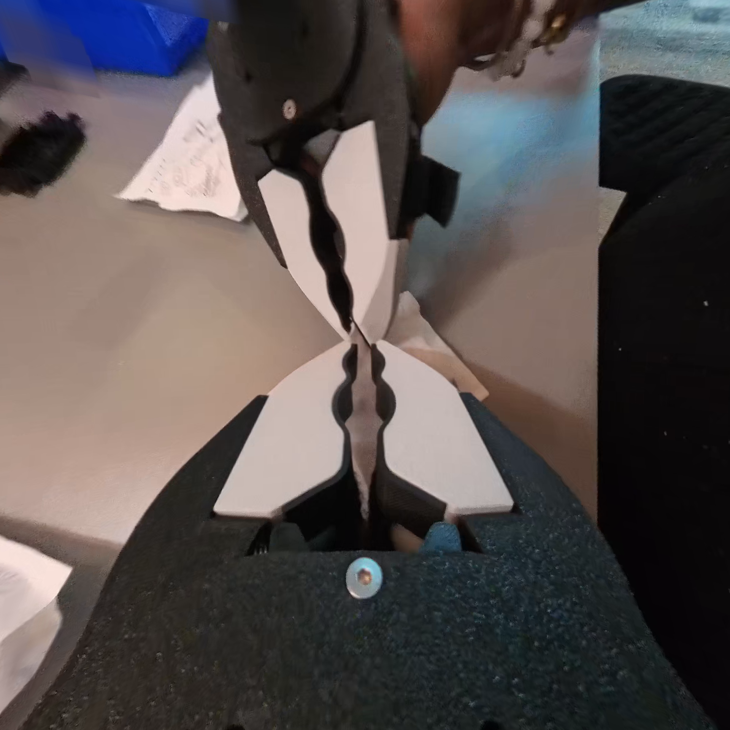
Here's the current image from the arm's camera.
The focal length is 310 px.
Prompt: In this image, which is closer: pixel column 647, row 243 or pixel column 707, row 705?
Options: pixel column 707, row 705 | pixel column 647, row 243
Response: pixel column 707, row 705

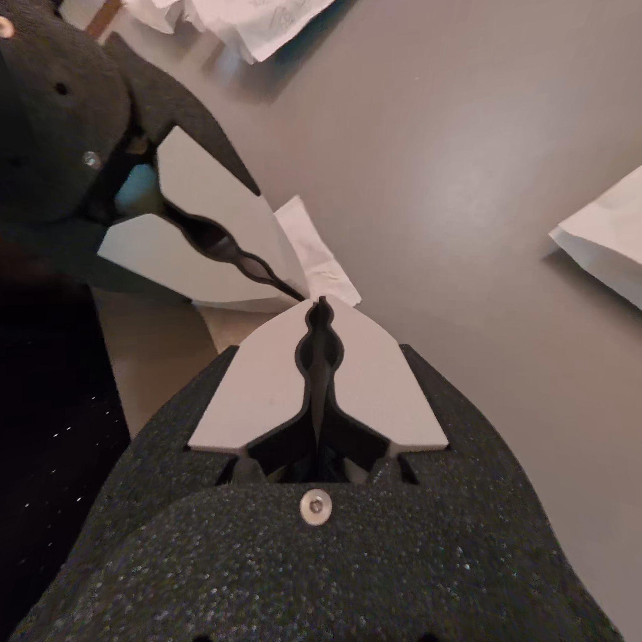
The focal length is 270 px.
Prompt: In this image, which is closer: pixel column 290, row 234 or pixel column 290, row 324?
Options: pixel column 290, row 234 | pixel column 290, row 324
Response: pixel column 290, row 324

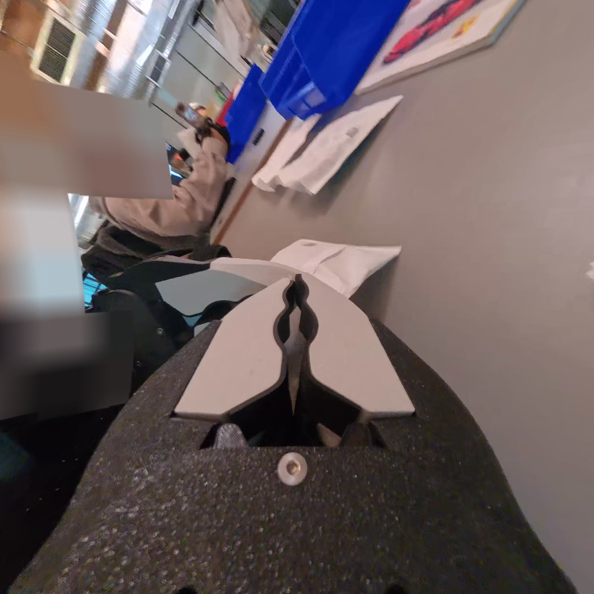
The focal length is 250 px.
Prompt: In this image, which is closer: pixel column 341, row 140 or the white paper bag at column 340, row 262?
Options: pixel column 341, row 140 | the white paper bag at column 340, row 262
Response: the white paper bag at column 340, row 262

